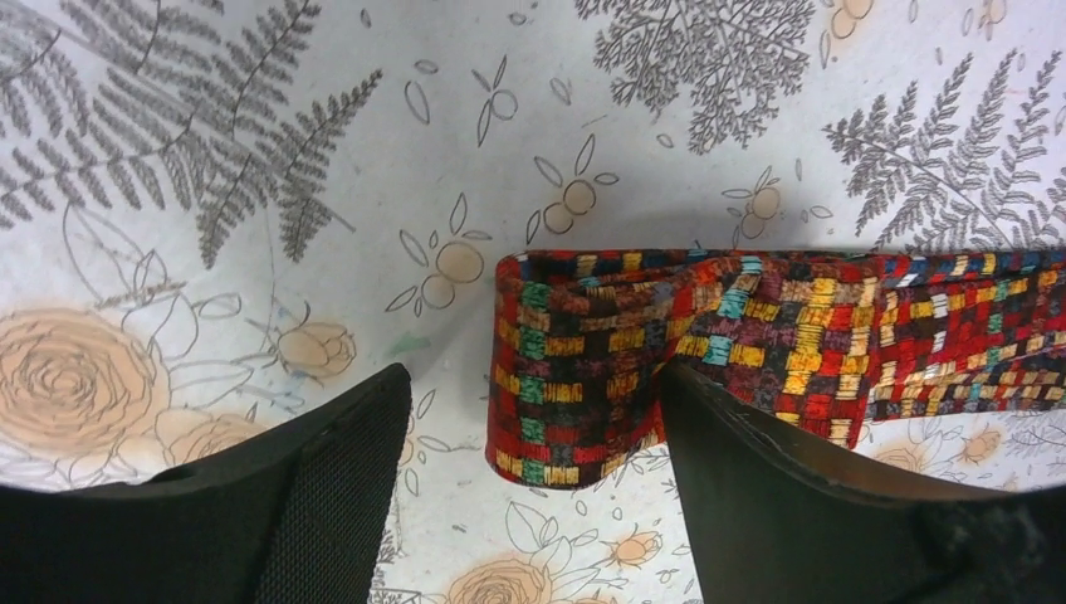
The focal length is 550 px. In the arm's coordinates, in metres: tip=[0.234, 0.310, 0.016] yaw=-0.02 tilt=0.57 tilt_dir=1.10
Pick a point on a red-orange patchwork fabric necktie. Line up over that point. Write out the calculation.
Red-orange patchwork fabric necktie: at (841, 339)
Spot straight below the gripper: (535, 375)
Error right in the picture: about 0.079 m
Error up in the picture: about 0.011 m
Picture right, in the arm's axes = (cos(yaw), sin(yaw)) = (cos(-0.02), sin(-0.02)) = (1.000, -0.020)
Picture up, in the arm's axes = (-sin(yaw), cos(yaw)) = (0.020, 1.000)
Move = error right * picture right + error up * picture up = 0.079 * (1.000, -0.020) + 0.011 * (0.020, 1.000) = (0.079, 0.009) m
New position = tip + move = (0.234, 0.310) + (0.079, 0.009) = (0.313, 0.319) m
Length of the move = sqrt(0.079^2 + 0.009^2) = 0.080 m
Lined up before moving (within 0.02 m)? 0.080 >= 0.02, so no
